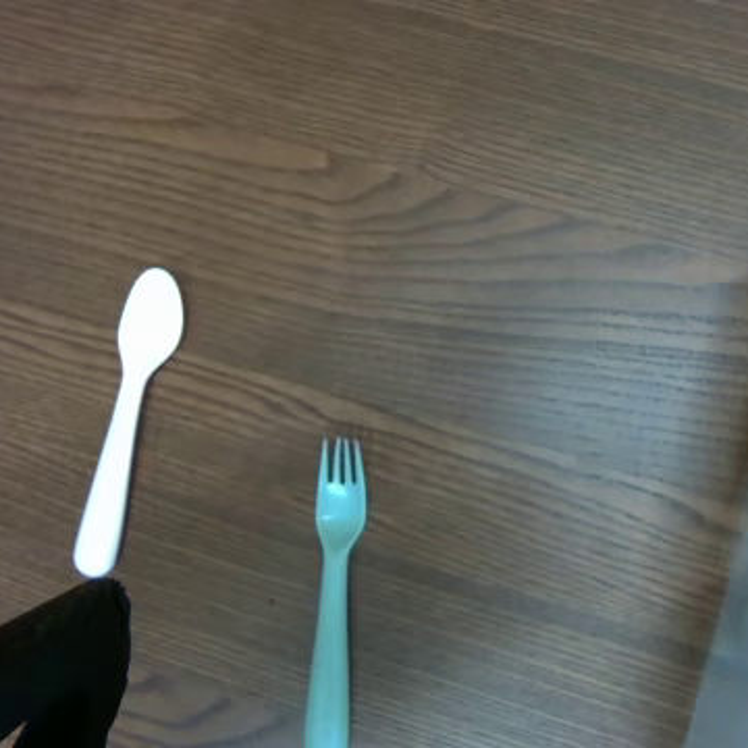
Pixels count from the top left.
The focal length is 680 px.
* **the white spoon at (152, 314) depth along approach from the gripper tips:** 0.25 m.
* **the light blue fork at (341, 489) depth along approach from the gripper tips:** 0.21 m.
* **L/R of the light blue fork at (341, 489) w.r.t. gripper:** Left.
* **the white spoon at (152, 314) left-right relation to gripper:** Left.
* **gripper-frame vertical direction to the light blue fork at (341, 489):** Down.
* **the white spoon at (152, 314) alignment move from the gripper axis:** Left by 0.16 m and down by 0.05 m.
